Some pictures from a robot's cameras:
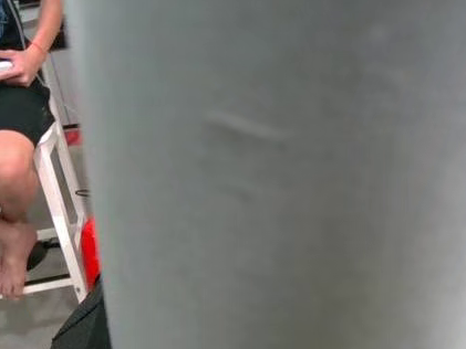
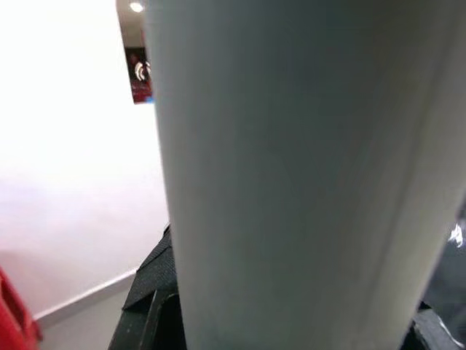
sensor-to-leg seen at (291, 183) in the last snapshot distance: 37 millimetres
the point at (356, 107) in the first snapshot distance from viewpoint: 40 millimetres
